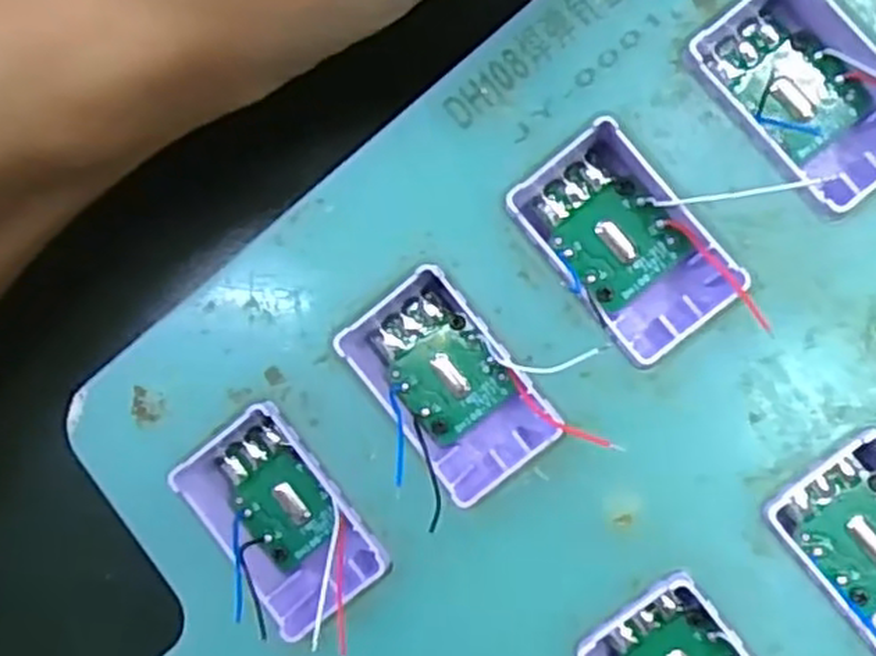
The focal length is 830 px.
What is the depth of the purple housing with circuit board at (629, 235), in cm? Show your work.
Edges: (555, 153), (700, 327)
Physical size ≈ 3.3 cm
Apparent size = sqrt((700 - 555)^2 + (327 - 153)^2) = 226 px
Depth = focal length * physical size / apparent size = 830 * 3.3 / 226 = 12.1 cm
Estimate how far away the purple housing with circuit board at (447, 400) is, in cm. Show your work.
Edges: (380, 300), (516, 473)
Physical size ≈ 3.3 cm
Apparent size = sqrt((516 - 380)^2 + (473 - 300)^2) = 220 px
Depth = focal length * physical size / apparent size = 830 * 3.3 / 220 = 12.4 cm
